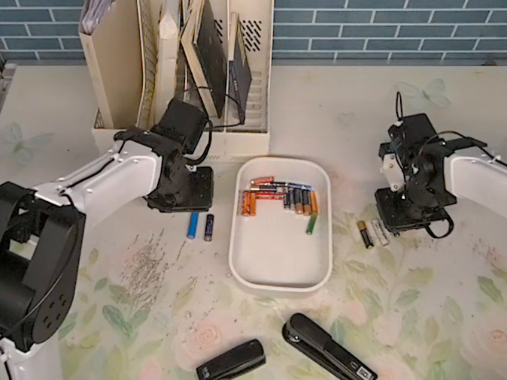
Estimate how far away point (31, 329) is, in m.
0.49
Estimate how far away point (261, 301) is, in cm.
89.4
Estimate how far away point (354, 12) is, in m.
1.17
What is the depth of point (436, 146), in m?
0.73
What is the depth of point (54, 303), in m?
0.51
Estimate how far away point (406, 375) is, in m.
0.83
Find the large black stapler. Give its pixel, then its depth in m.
(332, 355), 0.808 m
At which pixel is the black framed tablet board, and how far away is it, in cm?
(202, 26), 99.5 cm
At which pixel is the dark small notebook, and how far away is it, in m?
(241, 73), 1.169 m
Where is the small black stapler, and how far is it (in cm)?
(226, 366), 79.5 cm
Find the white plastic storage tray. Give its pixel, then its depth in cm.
(284, 257), 94.6 cm
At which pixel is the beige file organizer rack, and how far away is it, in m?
(198, 36), 0.974 m
